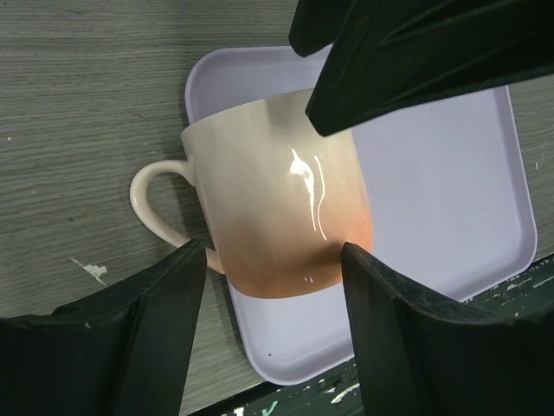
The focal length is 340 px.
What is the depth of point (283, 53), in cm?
23.5
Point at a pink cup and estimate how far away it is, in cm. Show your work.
Pixel: (277, 190)
Opposite edges: (226, 110), (276, 298)
Size in the image = √((276 − 226)² + (298 − 110)²) = 195 px
Actual size ≈ 8.5 cm
Depth = focal length × actual size / size in the image = 340 × 8.5 / 195 = 14.8 cm
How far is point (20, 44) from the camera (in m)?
0.180
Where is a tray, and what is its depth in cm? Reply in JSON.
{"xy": [450, 173], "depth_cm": 30.1}
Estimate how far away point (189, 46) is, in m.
0.216
